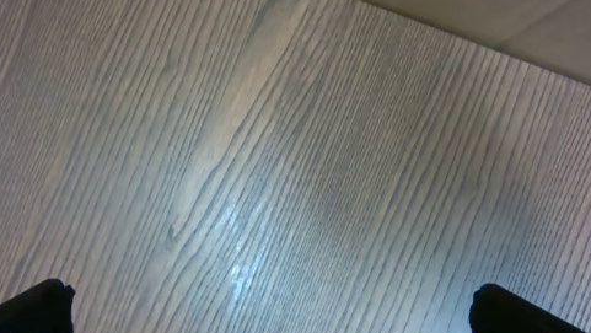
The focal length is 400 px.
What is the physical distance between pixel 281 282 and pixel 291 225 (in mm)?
50

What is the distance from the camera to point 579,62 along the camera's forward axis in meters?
0.321

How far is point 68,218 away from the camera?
35.5cm

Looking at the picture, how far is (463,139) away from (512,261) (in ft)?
0.363

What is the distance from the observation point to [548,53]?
0.326 metres

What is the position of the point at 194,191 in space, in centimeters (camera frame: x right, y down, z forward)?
(-9.0, 2.2, 35.3)

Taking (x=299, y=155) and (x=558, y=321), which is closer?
(x=558, y=321)

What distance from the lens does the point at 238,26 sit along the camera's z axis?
1.169 ft

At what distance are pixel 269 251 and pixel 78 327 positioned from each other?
0.187 metres

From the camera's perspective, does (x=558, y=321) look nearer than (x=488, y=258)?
Yes

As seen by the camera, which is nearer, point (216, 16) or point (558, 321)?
point (558, 321)

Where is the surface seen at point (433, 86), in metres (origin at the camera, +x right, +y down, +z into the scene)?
(0.120, -0.070, 0.350)

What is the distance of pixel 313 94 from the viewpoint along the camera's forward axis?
35.3 cm

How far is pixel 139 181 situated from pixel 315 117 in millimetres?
168

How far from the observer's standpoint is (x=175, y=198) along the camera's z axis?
1.158ft

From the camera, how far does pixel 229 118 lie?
354mm

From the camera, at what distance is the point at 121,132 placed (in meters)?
0.356

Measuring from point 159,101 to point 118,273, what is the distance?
15.9 centimetres

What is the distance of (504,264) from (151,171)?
1.037 ft

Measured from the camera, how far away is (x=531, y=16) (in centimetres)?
28.5

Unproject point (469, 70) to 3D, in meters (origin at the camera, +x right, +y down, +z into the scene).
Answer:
(0.152, -0.084, 0.349)
